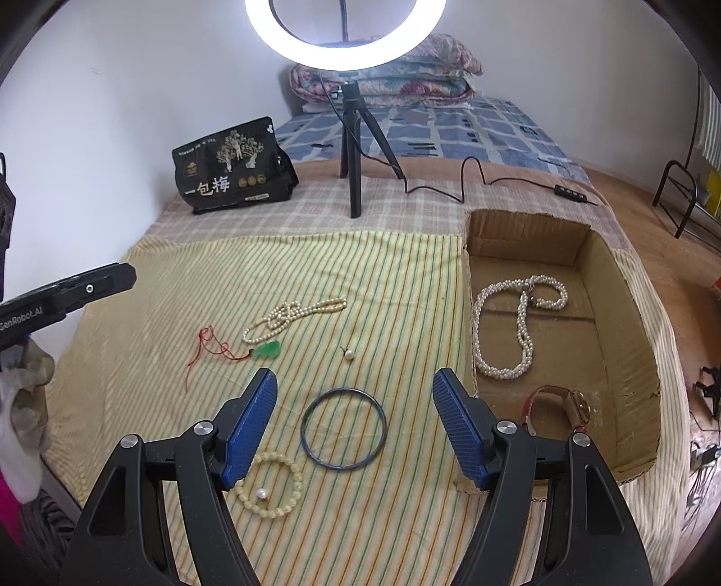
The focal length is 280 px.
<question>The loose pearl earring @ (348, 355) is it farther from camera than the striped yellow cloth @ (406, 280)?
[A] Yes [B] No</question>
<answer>[B] No</answer>
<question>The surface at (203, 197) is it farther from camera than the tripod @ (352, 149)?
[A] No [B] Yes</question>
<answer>[B] Yes</answer>
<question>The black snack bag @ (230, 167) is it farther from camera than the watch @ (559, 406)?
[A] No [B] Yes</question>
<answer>[B] Yes</answer>
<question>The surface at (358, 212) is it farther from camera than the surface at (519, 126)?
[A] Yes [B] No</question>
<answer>[B] No</answer>
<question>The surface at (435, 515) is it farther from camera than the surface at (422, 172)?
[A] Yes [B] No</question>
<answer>[B] No</answer>
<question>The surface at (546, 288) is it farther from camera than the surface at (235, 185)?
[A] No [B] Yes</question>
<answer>[A] No</answer>
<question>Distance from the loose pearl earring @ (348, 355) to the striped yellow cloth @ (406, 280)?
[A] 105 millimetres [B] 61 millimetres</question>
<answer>[A] 105 millimetres</answer>
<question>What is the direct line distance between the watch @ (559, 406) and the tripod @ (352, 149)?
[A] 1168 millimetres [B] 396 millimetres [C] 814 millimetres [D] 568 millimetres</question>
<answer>[B] 396 millimetres</answer>
